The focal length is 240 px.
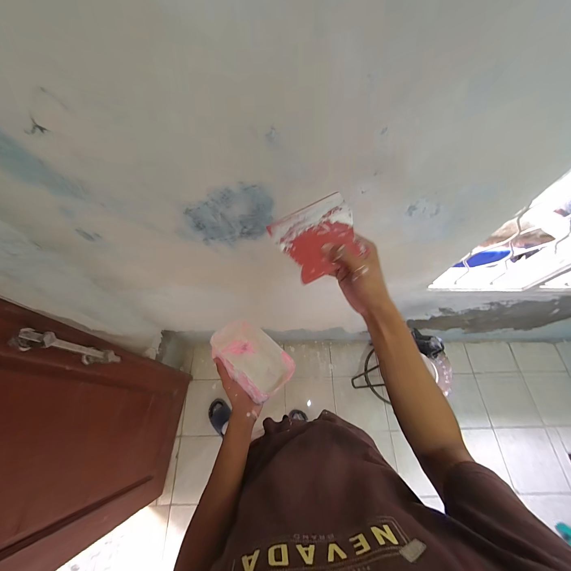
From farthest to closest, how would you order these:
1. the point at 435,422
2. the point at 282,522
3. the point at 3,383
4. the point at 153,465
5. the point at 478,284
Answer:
the point at 153,465 > the point at 478,284 > the point at 3,383 > the point at 435,422 > the point at 282,522

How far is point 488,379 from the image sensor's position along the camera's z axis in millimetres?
1501

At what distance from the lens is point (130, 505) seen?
0.963 meters

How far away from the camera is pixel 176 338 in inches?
55.58

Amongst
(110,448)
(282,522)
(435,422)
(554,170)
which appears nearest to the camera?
(282,522)

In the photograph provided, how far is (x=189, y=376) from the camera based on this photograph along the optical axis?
1.462 m

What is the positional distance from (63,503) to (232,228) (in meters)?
0.878

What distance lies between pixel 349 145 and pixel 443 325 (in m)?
1.313

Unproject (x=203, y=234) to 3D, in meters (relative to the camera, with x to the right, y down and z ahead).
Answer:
(-0.217, -0.134, 0.643)

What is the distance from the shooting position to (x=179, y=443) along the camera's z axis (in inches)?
53.34

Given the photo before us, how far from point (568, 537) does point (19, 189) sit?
8.329 ft

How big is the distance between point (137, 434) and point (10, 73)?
3.702 feet

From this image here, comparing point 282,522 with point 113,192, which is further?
point 113,192

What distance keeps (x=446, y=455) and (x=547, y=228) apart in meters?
1.326

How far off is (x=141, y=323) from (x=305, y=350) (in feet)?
3.127

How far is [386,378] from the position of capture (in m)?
0.388

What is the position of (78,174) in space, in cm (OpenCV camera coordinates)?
(-41.8, -22.4, 49.2)

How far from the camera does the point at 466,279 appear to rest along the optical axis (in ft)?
3.120

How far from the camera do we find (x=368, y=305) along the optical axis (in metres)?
0.354

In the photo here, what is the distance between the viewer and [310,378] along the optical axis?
1551 millimetres

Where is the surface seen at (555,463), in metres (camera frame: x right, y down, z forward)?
(1.466, 0.966, 1.322)

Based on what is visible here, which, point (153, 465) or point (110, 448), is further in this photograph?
point (153, 465)
